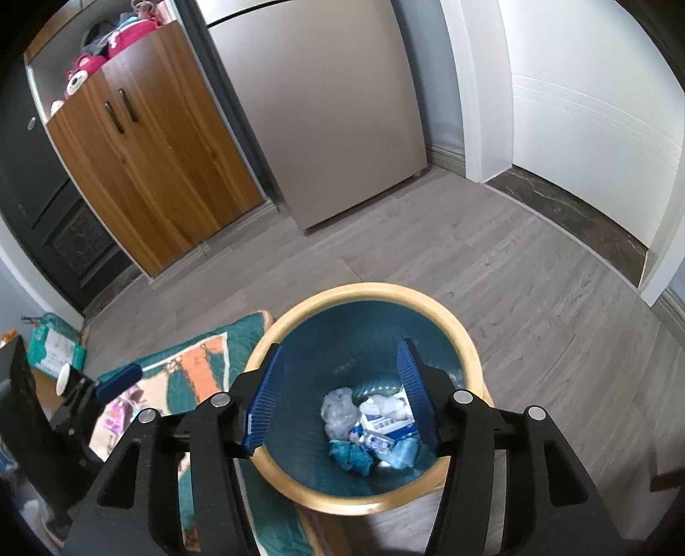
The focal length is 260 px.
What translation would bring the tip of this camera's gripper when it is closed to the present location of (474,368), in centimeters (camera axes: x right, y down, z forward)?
(12.0, 4.3, 8.5)

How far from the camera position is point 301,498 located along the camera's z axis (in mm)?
175

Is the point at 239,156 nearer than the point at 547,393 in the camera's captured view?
No

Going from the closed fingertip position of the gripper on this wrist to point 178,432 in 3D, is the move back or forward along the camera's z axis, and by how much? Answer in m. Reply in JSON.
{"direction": "back", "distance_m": 0.068}

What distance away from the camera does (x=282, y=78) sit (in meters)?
0.526

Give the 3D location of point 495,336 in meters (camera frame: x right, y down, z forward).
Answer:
(0.320, 0.113, 0.480)

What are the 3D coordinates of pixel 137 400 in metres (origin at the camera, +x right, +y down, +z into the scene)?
(-0.373, 0.213, 0.333)

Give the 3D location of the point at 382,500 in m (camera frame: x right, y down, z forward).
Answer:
(0.032, 0.180, 0.161)

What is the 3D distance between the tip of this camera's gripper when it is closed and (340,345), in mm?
245

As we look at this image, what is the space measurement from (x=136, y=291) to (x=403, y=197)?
1336 millimetres

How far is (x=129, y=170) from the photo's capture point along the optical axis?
620mm

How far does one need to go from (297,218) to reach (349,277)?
276 mm

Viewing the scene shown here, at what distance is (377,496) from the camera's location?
16.7cm

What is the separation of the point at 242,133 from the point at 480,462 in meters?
1.021

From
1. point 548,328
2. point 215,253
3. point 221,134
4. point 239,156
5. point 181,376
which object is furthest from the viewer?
point 215,253

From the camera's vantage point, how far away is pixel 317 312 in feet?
1.075

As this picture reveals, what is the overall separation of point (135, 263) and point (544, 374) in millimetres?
1340

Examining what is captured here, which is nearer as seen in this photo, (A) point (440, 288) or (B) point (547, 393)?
(B) point (547, 393)

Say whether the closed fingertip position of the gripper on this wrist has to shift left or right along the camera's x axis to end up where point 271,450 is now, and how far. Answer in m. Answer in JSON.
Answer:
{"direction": "left", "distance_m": 0.077}

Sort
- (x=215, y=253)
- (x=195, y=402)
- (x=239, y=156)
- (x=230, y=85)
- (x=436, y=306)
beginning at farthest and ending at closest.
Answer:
(x=215, y=253)
(x=239, y=156)
(x=230, y=85)
(x=195, y=402)
(x=436, y=306)

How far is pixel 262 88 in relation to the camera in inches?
20.60

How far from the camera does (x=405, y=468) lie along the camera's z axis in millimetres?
346

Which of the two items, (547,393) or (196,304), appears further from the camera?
(196,304)

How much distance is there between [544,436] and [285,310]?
67.5 centimetres

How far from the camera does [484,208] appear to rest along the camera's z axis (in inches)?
28.96

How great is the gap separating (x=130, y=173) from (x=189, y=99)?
0.322 m

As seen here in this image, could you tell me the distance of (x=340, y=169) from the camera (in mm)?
774
